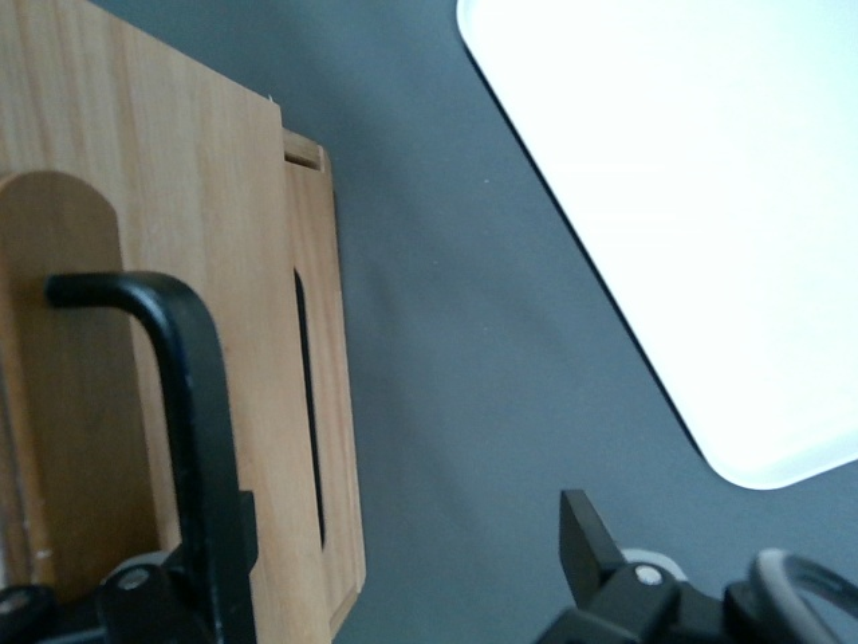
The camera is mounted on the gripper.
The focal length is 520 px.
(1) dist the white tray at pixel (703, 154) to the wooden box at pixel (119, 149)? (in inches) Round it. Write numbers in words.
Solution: Twelve inches
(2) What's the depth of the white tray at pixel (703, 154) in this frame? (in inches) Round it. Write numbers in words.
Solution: Twelve inches
